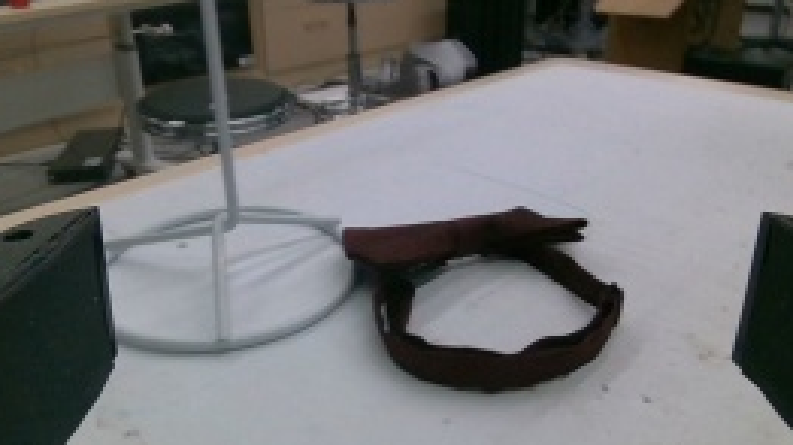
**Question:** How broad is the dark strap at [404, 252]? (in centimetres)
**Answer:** 10.3

